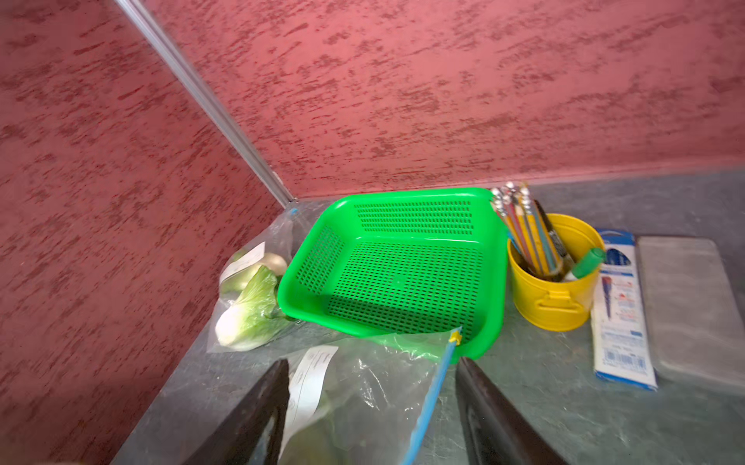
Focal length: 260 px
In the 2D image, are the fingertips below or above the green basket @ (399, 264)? below
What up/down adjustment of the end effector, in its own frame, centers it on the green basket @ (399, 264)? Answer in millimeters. 205 millimeters down
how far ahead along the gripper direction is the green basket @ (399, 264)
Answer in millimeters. 374 millimeters
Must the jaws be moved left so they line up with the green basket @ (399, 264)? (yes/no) no
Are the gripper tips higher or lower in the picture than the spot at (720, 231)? lower
